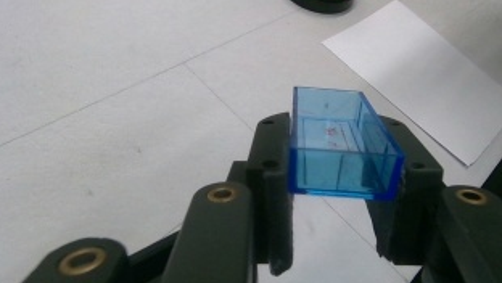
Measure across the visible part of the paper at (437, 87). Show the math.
Real span ≈ 14.3 cm
Edges: (361, 23), (494, 134)
Span in the image = √((494 − 361)² + (134 − 23)²) = 173 px
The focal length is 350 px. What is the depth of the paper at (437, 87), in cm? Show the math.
Depth = focal length × real span / span in the image = 350 × 14.3 / 173 = 28.9 cm
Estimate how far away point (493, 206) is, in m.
0.076
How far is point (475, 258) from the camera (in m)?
0.061
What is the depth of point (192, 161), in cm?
19.8
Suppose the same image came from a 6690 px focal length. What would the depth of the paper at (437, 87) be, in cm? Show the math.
Depth = focal length × real span / span in the image = 6690 × 14.3 / 173 = 553.0 cm
